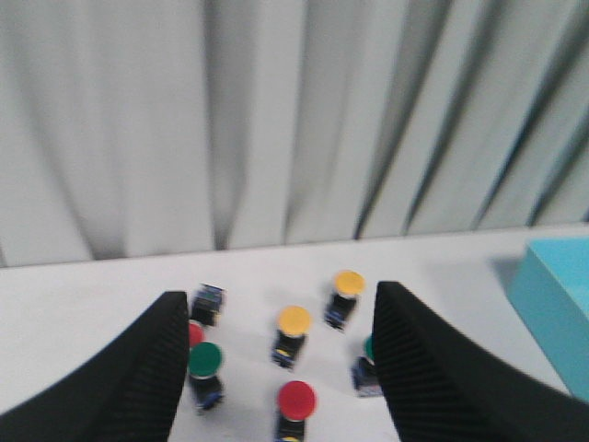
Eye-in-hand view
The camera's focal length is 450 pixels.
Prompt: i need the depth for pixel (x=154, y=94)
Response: 494 mm

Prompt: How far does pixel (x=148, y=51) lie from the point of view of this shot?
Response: 463 mm

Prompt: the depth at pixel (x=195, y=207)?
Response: 617 mm

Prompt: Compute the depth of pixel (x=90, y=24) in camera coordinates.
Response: 446 mm

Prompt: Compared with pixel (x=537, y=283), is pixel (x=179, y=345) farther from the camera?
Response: nope

